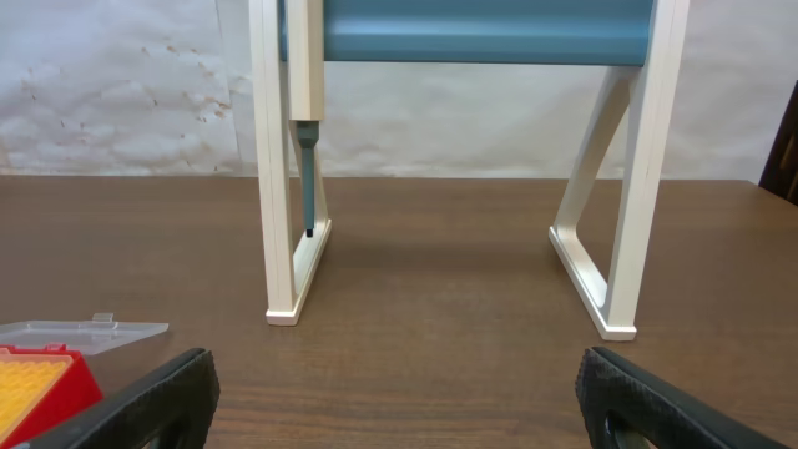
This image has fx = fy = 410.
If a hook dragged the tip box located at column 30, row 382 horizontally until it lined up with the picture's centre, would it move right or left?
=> right
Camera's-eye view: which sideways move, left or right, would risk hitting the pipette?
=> left
